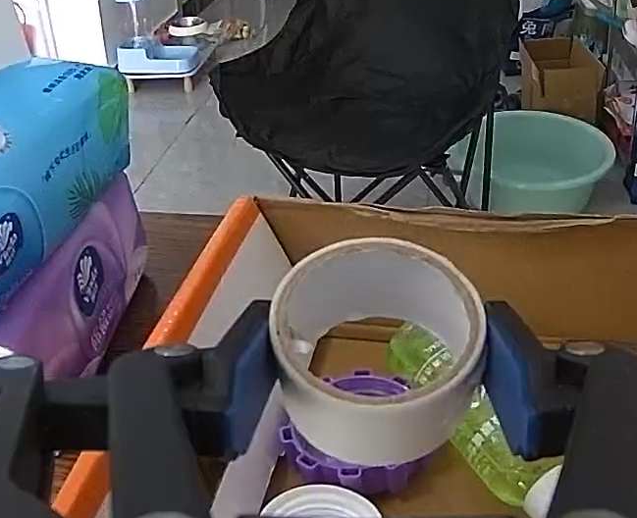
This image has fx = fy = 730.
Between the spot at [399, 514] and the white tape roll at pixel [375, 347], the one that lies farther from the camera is the white tape roll at pixel [375, 347].
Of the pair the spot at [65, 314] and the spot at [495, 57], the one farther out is the spot at [495, 57].
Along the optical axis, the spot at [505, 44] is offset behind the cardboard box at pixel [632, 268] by 41.4 inches.
